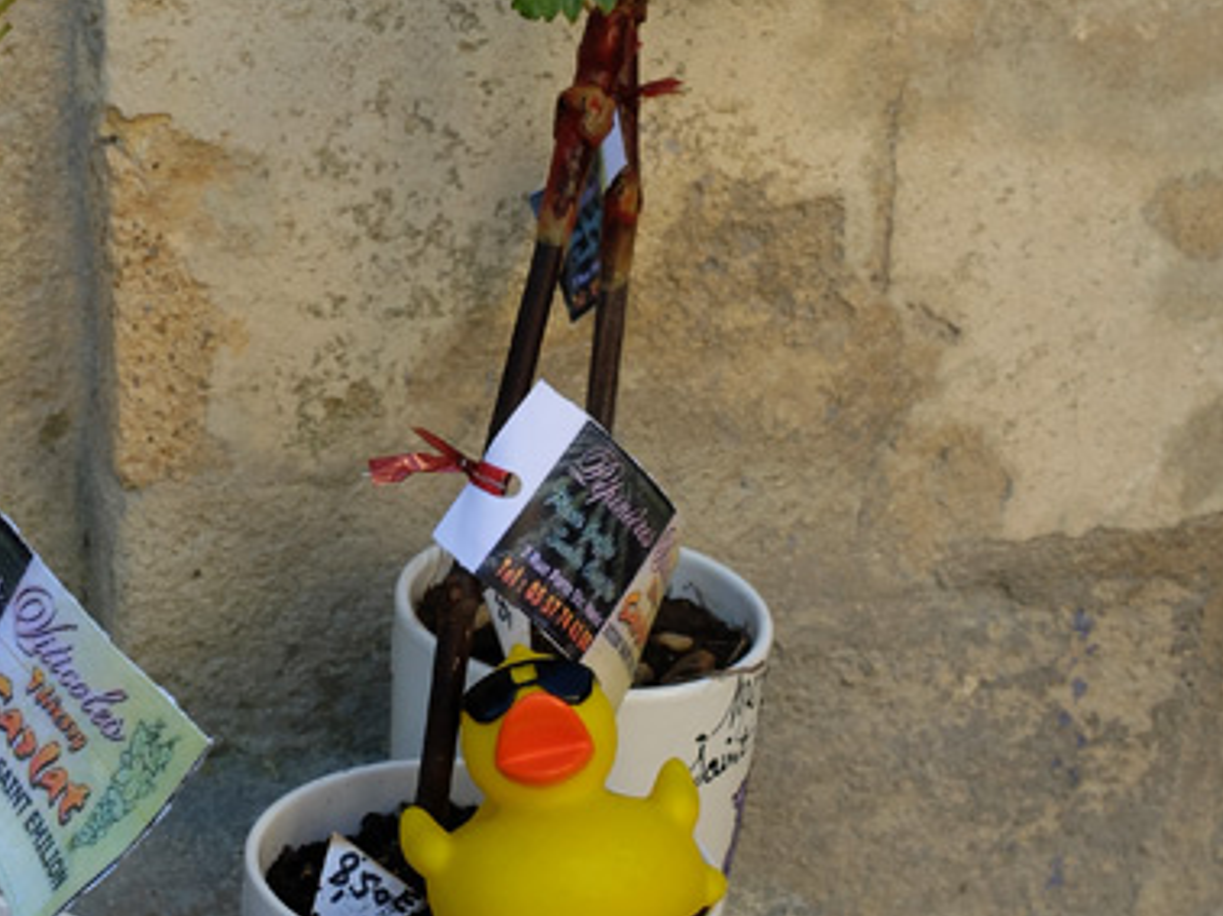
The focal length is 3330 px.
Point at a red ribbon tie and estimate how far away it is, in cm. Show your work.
Location: (444, 467)
Edge pixels: (367, 461), (519, 483)
Size in the image = sqrt((519 - 367)**2 + (483 - 461)**2) = 154 px
True size ~ 4.1 cm
Depth = focal length * true size / size in the image = 3330 * 4.1 / 154 = 88.7 cm
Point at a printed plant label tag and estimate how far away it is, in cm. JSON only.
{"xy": [8, 671], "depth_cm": 75.0}
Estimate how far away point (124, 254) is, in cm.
103.0
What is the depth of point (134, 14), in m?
1.01
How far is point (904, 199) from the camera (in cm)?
113.5
